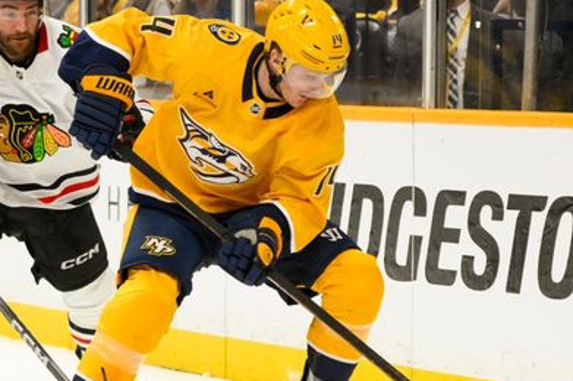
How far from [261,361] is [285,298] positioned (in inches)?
139

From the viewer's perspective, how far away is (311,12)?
8062mm

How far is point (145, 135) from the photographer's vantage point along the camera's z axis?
8.74 metres

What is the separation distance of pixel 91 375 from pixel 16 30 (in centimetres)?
142

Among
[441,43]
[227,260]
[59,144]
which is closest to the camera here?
[227,260]

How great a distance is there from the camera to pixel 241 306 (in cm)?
1219

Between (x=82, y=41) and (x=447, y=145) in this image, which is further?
(x=447, y=145)

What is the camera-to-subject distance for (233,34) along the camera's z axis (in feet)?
27.9

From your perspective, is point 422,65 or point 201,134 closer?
point 201,134

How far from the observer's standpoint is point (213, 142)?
8.45 m

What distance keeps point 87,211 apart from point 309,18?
2.03m

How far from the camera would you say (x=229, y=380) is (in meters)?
12.3

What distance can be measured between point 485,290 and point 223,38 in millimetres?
2157

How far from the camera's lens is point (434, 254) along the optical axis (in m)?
10.7

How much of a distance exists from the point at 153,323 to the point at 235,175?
0.60m

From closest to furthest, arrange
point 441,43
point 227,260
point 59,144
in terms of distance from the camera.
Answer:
point 227,260 < point 59,144 < point 441,43

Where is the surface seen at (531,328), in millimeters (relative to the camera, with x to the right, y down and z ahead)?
(677, 383, 10094)

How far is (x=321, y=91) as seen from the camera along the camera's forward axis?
817 centimetres

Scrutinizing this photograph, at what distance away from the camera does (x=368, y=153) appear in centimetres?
1129

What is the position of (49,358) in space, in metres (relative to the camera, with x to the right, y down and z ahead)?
(-0.56, 0.40, 8.65)

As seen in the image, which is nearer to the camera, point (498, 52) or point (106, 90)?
point (106, 90)

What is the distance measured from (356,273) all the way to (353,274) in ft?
0.04

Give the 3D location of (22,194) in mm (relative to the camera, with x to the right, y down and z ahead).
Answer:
(-697, 10, 9604)
